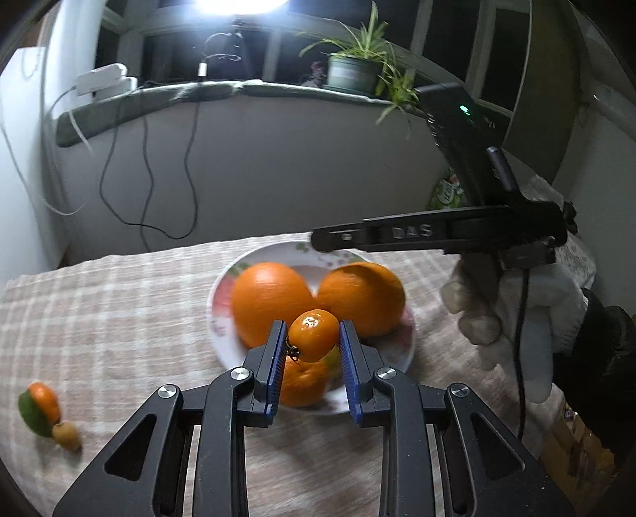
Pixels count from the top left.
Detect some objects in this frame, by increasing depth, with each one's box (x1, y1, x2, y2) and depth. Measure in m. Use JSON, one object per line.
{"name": "orange fruit", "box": [288, 309, 339, 363], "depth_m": 0.109}
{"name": "orange fruit", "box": [280, 356, 329, 407], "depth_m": 0.125}
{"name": "orange fruit", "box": [231, 262, 315, 348], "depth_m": 0.160}
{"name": "orange fruit", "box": [316, 262, 405, 338], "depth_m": 0.166}
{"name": "white plate", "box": [207, 241, 415, 415], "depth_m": 0.189}

